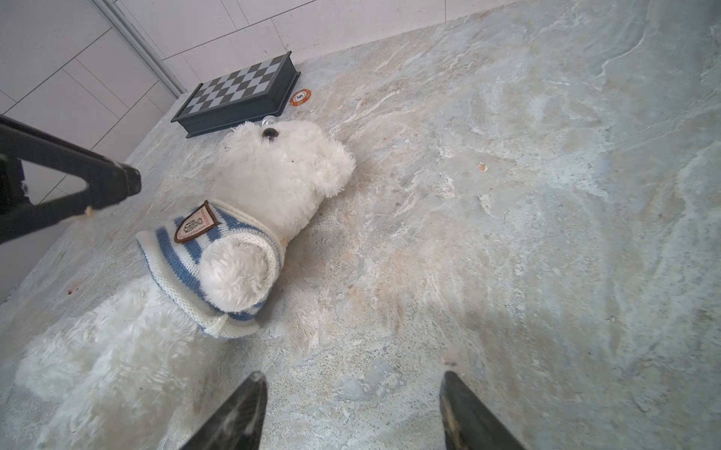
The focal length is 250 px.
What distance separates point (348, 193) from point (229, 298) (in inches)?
6.68

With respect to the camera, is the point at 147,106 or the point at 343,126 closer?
the point at 343,126

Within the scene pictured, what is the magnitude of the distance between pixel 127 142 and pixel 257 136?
67.1 centimetres

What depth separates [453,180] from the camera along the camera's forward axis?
0.25m

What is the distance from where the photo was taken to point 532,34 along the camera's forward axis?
0.32 meters

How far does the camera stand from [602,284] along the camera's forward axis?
17.1 centimetres

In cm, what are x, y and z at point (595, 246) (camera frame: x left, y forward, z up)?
(-17.9, 18.3, -0.3)

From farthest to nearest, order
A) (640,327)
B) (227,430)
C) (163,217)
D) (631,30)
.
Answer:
(163,217)
(631,30)
(640,327)
(227,430)

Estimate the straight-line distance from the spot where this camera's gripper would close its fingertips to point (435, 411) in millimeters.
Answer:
110

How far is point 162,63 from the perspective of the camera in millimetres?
694

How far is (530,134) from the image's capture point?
0.25 meters

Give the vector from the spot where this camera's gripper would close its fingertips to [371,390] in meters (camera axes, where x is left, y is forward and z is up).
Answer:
(-0.020, 0.093, -0.052)

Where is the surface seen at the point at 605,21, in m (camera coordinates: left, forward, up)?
(-0.288, 0.286, 0.232)

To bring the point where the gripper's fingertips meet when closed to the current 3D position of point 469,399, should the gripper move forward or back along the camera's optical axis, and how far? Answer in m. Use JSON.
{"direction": "back", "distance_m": 0.018}

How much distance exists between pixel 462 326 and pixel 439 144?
7.38 inches

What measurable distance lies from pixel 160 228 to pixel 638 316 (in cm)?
35.0

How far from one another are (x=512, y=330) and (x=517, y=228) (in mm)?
79

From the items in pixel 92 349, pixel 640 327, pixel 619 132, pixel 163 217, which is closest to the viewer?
pixel 640 327

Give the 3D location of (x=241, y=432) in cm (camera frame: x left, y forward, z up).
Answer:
(3.0, 7.2, -5.1)

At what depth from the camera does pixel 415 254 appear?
0.749 ft

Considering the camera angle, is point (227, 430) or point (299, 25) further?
point (299, 25)

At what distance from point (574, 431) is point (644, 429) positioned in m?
0.03

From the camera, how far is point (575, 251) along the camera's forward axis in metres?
0.19

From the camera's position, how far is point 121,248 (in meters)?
0.42

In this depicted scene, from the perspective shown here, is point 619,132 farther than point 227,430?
Yes

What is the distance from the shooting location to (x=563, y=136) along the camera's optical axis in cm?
23.4

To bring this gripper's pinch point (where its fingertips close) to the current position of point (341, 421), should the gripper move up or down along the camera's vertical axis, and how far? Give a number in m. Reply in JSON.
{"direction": "down", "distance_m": 0.072}
